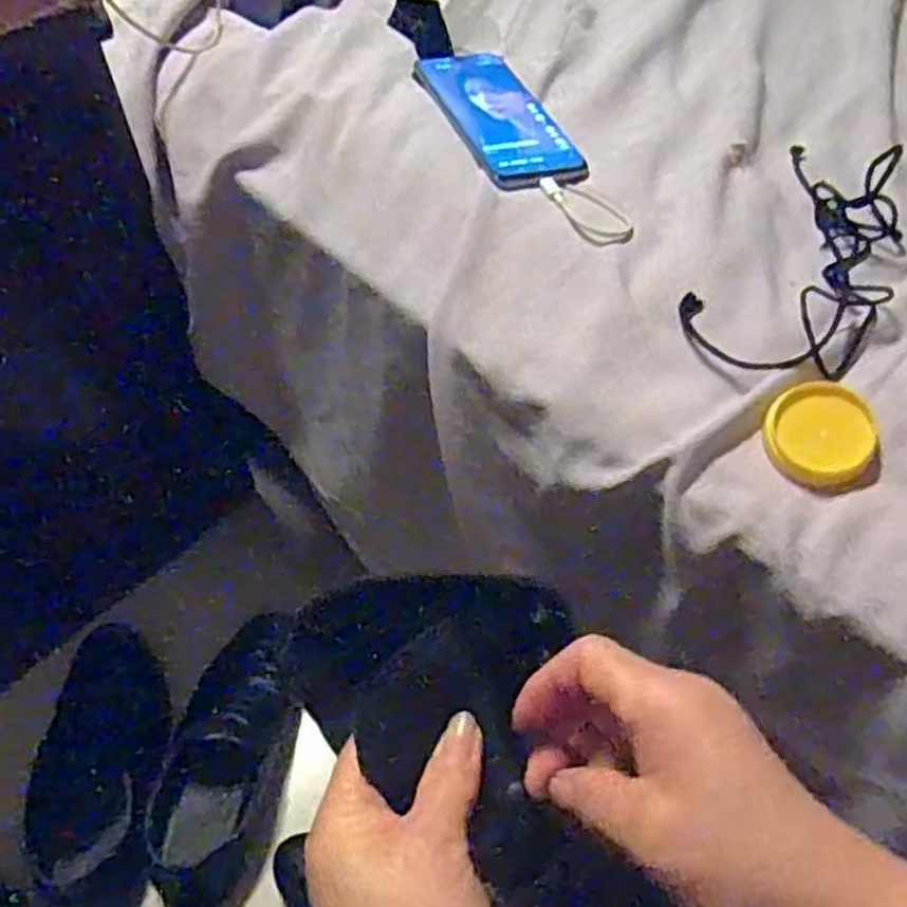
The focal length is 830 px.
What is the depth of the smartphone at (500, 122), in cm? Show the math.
Opposite edges: (416, 61), (586, 178)
True size parallel to the image plane ~ 15.0 cm
Size in the image = sqrt((586 - 416)**2 + (178 - 61)**2) = 206 px
Depth = focal length * true size / size in the image = 830 * 15.0 / 206 = 60.4 cm
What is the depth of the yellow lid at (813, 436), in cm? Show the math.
Opposite edges: (762, 436), (879, 436)
True size parallel to the image plane ~ 6.4 cm
Size in the image = 879 - 762 = 117 px
Depth = focal length * true size / size in the image = 830 * 6.4 / 117 = 45.4 cm
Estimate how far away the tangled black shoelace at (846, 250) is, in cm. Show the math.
Opposite edges: (901, 144), (740, 369)
True size parallel to the image plane ~ 17.4 cm
Size in the image = sqrt((901 - 740)**2 + (369 - 144)**2) = 277 px
Depth = focal length * true size / size in the image = 830 * 17.4 / 277 = 52.1 cm
